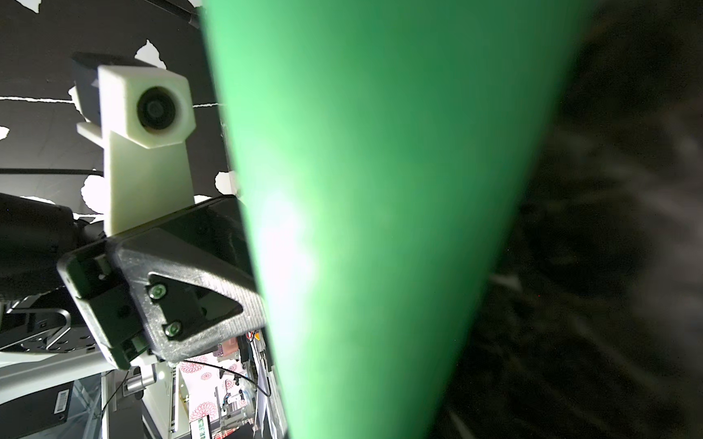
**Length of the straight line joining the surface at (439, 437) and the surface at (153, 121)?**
around 15.0 centimetres

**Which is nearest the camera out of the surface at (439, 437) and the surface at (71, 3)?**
the surface at (439, 437)

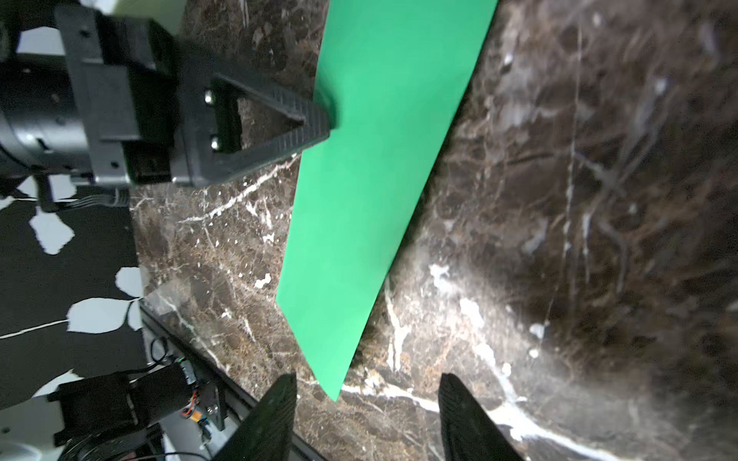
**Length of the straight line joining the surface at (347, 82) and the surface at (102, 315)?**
around 68.6 centimetres

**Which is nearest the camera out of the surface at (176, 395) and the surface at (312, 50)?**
the surface at (312, 50)

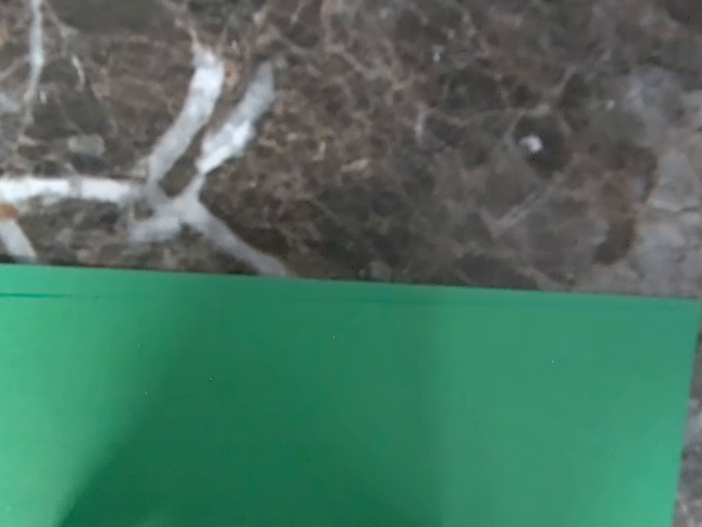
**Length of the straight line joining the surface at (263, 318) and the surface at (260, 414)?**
around 1.6 centimetres

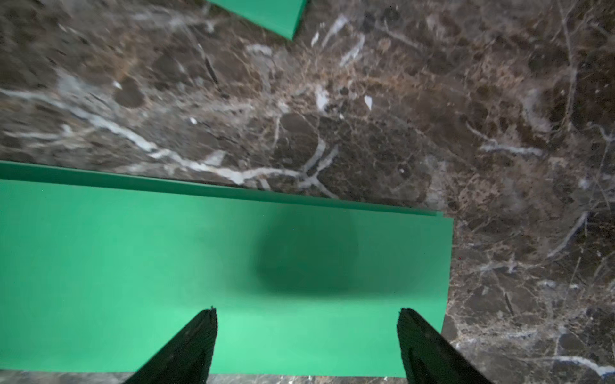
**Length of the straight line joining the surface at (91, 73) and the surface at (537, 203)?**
around 30.7 centimetres

